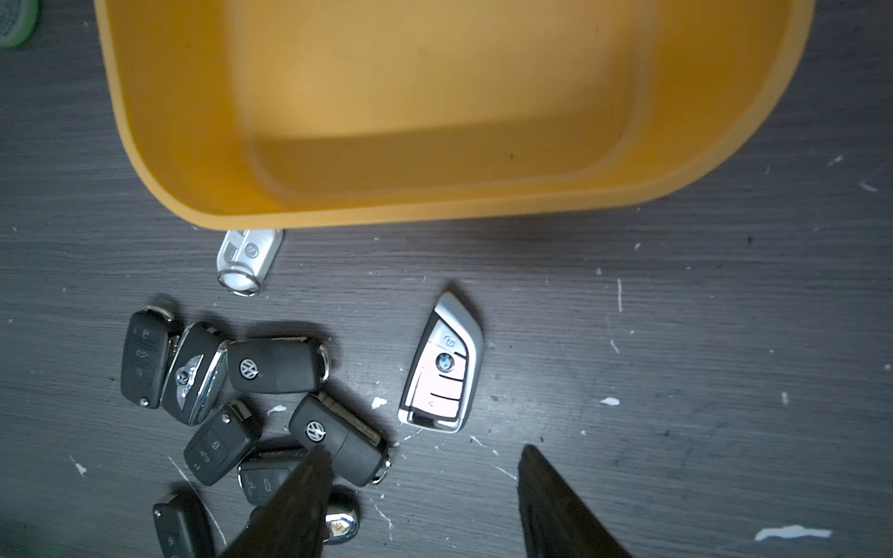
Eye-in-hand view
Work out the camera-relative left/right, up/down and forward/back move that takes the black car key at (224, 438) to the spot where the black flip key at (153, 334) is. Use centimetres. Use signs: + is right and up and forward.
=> -5.2, 6.5, 0.4
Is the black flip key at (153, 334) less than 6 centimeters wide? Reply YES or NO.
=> YES
